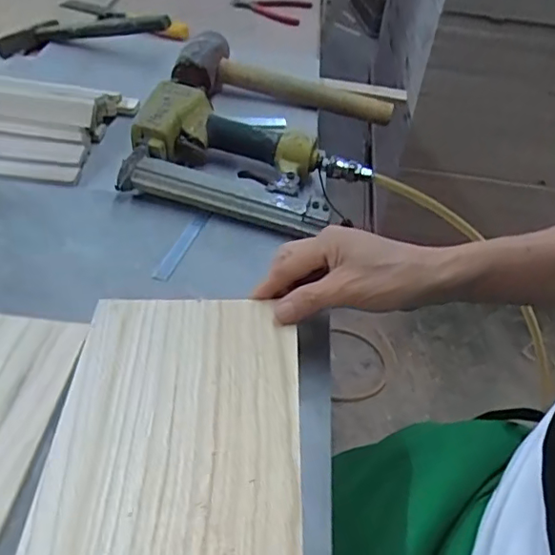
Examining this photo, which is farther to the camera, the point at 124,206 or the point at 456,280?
the point at 124,206

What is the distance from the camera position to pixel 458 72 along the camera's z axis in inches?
43.45

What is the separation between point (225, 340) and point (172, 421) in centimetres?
7.0

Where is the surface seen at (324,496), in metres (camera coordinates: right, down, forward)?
(0.030, 0.140, 0.353)

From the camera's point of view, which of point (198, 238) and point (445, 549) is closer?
point (445, 549)

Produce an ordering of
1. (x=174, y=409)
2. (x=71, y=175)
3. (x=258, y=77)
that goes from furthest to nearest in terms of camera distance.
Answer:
(x=258, y=77) → (x=71, y=175) → (x=174, y=409)

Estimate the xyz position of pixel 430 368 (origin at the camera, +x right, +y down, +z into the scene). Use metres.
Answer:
(0.354, 0.211, 1.281)

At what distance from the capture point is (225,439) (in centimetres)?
34.2

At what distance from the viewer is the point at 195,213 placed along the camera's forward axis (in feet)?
1.758

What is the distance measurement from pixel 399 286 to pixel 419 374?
3.144 feet

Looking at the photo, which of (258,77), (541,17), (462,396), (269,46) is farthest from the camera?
(462,396)

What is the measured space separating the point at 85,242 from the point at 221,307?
169 millimetres

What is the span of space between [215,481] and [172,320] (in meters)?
0.126

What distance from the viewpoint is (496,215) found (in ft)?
4.114

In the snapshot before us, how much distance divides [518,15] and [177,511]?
43.12 inches

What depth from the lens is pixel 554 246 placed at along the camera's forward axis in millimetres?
406

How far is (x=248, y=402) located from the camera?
36.0 cm

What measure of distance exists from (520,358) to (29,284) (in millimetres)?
1262

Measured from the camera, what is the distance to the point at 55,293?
0.452 metres

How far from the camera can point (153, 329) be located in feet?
1.316

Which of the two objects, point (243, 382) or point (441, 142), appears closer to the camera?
point (243, 382)

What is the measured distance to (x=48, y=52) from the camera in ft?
2.522

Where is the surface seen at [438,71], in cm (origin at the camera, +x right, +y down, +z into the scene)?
(31.8, -40.8, 109.5)
